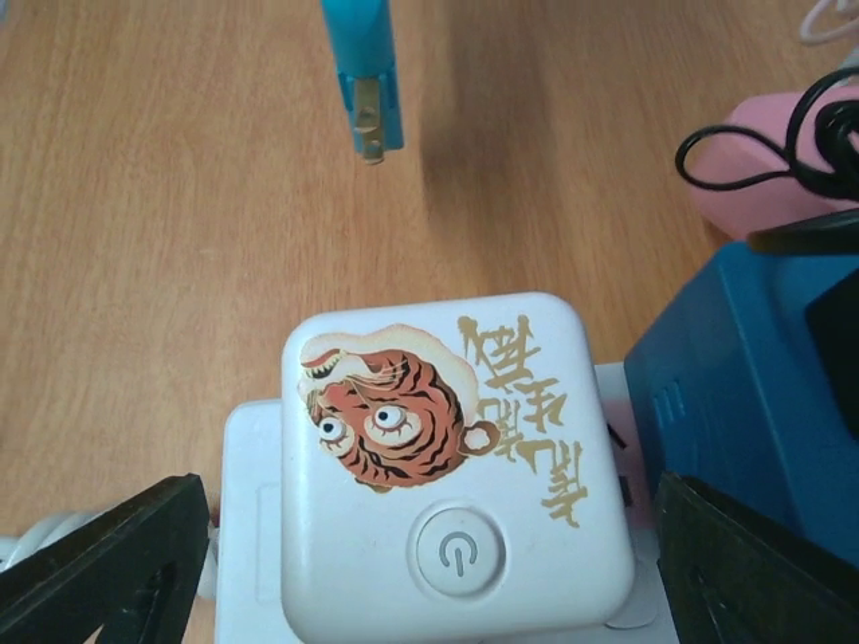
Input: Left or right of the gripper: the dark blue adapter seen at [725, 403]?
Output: right
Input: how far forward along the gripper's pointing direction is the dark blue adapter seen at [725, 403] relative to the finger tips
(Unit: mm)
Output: 12
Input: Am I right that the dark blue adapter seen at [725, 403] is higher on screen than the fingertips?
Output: yes
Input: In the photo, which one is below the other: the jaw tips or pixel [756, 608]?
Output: pixel [756, 608]
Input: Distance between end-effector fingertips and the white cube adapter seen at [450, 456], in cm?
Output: 1.4
